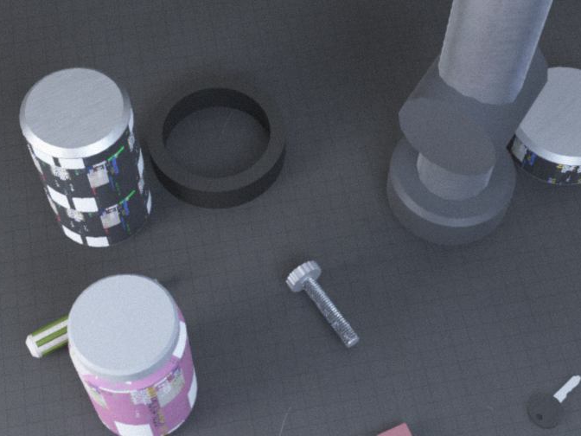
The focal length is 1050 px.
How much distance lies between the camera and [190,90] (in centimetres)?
75.8

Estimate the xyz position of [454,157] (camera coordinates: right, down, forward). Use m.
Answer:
(0.100, -0.037, 0.639)

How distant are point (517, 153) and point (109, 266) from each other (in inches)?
11.67

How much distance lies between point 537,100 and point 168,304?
322 mm

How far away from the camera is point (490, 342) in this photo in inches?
27.28

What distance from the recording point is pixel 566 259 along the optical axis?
72.3 centimetres

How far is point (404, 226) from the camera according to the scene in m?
0.73

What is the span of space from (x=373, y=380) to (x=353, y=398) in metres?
0.02

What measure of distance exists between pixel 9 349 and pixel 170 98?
0.21m

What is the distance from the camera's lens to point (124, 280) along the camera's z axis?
58.3 cm

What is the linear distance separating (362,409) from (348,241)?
0.395 ft

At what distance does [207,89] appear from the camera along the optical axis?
0.76 meters

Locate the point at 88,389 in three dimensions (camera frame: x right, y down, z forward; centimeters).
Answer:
(-11.5, 9.7, 60.1)

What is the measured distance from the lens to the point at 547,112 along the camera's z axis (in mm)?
739

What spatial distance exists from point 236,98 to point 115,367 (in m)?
0.27

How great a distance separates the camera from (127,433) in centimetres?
64.4

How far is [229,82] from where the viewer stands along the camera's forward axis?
29.98 inches

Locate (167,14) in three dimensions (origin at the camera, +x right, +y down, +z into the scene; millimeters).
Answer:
(-96, -158, 821)
